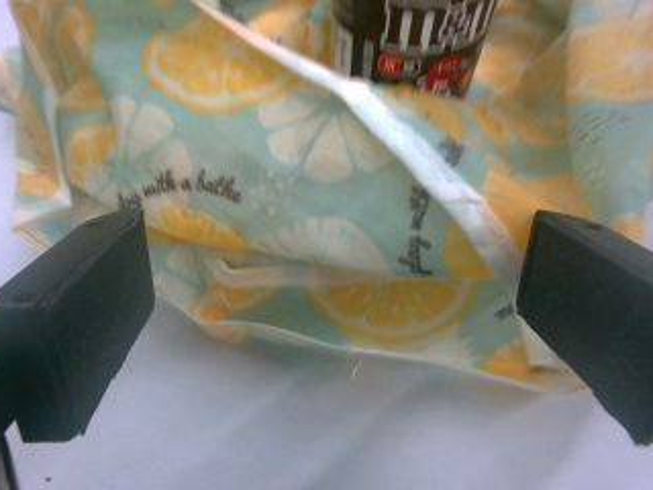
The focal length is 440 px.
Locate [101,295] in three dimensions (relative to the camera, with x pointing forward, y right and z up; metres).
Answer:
(0.076, -0.040, -0.009)

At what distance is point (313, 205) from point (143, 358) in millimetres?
79

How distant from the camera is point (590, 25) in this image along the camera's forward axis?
0.154 metres

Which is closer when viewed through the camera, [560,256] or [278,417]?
[560,256]

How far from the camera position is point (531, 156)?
0.175 m

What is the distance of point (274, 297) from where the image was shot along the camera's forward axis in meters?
0.133

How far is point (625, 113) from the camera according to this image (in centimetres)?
12.5

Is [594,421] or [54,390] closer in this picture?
[54,390]

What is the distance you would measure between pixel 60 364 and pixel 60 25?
0.391 ft

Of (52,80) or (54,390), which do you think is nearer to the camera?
(54,390)

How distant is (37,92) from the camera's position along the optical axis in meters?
0.143

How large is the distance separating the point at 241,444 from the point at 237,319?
3.6cm

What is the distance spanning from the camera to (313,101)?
0.378 ft

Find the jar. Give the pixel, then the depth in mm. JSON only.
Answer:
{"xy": [415, 41], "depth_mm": 162}

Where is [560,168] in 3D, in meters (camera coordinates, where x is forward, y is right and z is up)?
(0.166, 0.085, 0.028)

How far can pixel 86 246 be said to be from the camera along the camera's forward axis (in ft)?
0.254

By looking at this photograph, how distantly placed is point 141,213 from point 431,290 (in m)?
0.085

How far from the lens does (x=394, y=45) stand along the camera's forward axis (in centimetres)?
16.4
